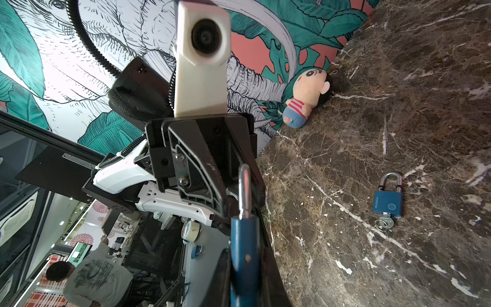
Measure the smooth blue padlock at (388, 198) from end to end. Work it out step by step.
Real span ~ 7.2 cm
Endpoints: (386, 213), (392, 172)
Span in the image = sqrt((392 - 386)**2 + (213 - 172)**2) = 41 px
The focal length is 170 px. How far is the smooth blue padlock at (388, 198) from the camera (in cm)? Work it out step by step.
Depth = focal length * real span / span in the image = 170 * 7.2 / 41 = 29.9 cm
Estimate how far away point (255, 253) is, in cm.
7.6
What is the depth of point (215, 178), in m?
0.10
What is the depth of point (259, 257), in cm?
7.7
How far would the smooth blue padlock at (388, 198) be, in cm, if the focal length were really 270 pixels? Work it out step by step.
Depth = focal length * real span / span in the image = 270 * 7.2 / 41 = 47.4 cm
